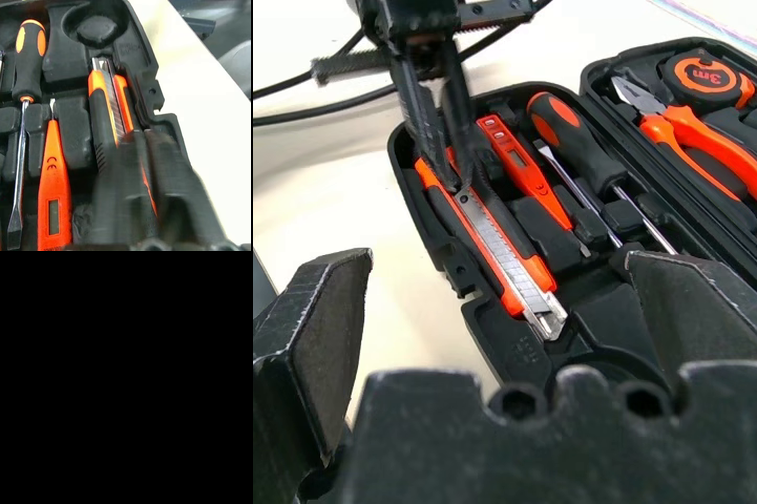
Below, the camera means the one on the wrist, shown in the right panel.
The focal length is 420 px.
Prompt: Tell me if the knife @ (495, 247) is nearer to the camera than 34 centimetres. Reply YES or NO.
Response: YES

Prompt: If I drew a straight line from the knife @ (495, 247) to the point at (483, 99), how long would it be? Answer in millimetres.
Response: 110 millimetres

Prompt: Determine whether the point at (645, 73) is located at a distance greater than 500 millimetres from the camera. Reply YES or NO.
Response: NO

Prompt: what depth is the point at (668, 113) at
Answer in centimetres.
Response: 27.0 centimetres

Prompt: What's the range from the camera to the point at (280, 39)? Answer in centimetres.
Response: 35.2 centimetres

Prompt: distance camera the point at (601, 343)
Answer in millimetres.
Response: 189 millimetres

